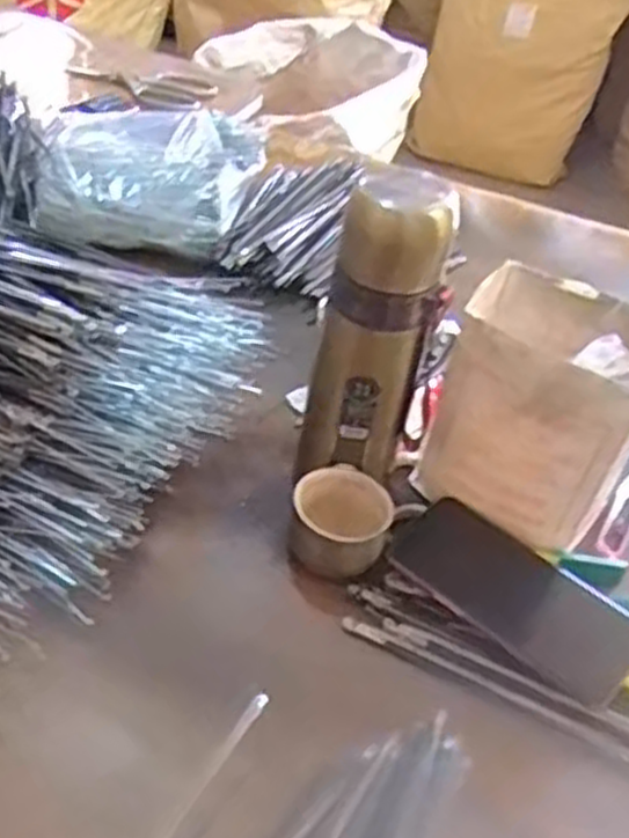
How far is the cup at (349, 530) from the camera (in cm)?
59.4
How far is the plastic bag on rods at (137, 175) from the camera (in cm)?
90.8
